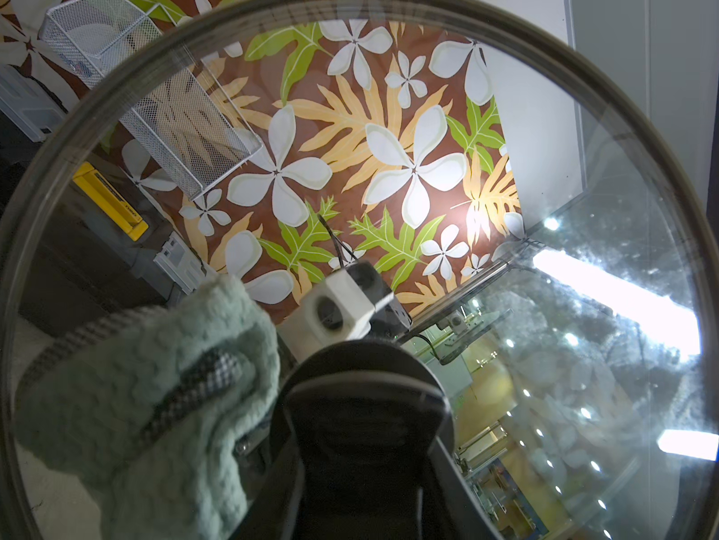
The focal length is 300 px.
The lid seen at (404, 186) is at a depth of 72 cm.
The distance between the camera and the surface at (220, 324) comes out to 12 cm.
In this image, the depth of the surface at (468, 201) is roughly 78 cm.
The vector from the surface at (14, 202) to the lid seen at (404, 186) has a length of 67 cm.
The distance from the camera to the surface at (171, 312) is 11 cm.
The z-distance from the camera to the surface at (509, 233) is 85 cm.
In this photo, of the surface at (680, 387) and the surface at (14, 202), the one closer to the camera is the surface at (14, 202).
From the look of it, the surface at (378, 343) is 8 cm from the camera.
